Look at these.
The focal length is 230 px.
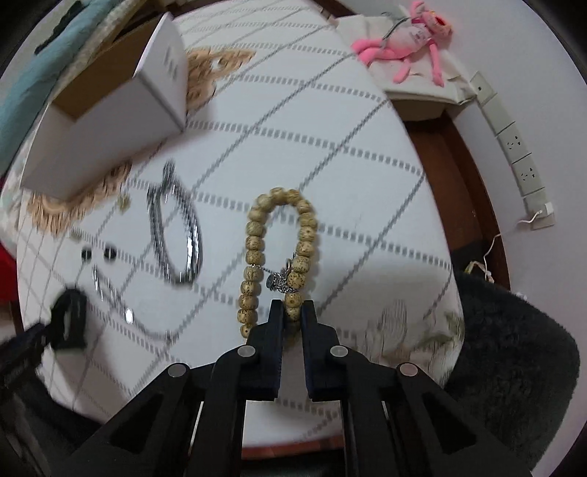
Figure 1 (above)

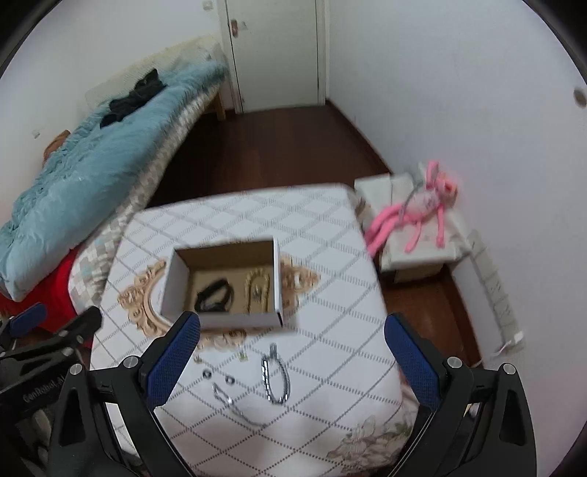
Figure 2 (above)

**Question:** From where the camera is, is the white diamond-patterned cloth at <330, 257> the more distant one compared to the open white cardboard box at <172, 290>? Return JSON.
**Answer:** {"value": true}

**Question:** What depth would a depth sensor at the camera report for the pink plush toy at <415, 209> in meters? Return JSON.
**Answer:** {"value_m": 0.726}

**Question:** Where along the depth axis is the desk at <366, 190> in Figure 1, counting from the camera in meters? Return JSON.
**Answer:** {"value_m": 0.131}

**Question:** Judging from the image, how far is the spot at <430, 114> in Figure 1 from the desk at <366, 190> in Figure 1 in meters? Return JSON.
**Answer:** {"value_m": 0.615}

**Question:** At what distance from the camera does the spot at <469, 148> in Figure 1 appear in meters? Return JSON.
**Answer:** {"value_m": 0.479}

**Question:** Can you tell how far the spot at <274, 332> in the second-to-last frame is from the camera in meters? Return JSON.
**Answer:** {"value_m": 0.091}

